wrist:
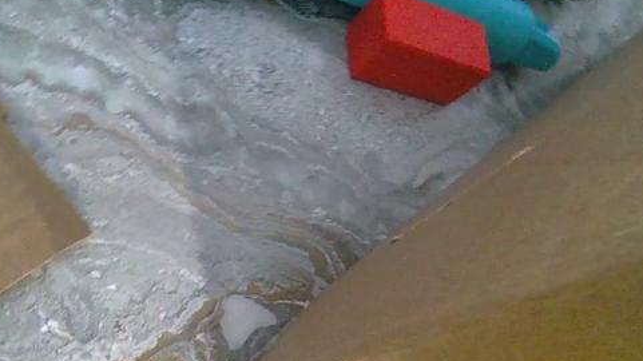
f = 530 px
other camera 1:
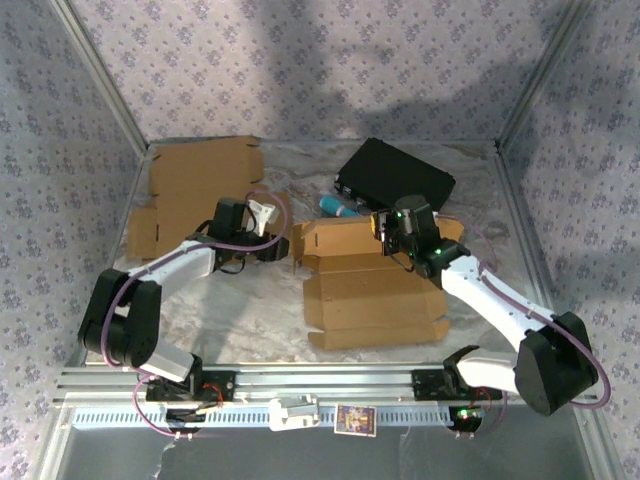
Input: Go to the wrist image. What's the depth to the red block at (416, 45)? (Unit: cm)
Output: 22.6 centimetres.
